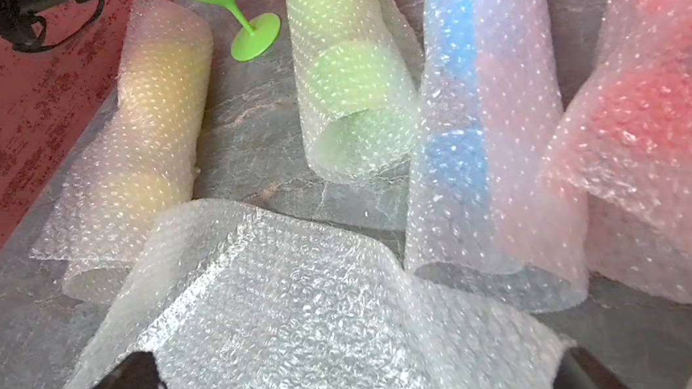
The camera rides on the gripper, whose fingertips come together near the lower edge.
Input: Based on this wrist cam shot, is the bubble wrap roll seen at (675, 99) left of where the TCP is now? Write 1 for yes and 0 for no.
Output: 0
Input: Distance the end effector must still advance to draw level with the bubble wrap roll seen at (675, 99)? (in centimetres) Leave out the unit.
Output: 12.2
